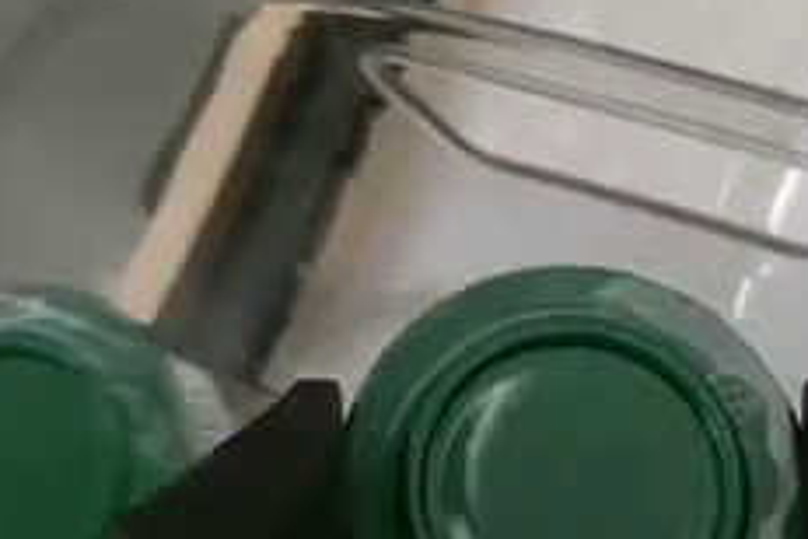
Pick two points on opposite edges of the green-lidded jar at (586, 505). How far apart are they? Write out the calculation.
True size ≈ 3.8 cm
Opposite edges: (351, 505), (799, 505)
Size in the image = 799 - 351 = 448 px
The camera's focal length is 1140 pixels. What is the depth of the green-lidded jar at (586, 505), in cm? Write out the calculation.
Distance = focal length × true size / size in the image = 1140 × 3.8 / 448 = 9.7 cm
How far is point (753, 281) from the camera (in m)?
0.235
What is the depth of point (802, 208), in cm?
23.8
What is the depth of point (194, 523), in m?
0.075
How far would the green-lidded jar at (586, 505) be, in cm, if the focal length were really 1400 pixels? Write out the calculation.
Distance = focal length × true size / size in the image = 1400 × 3.8 / 448 = 11.9 cm
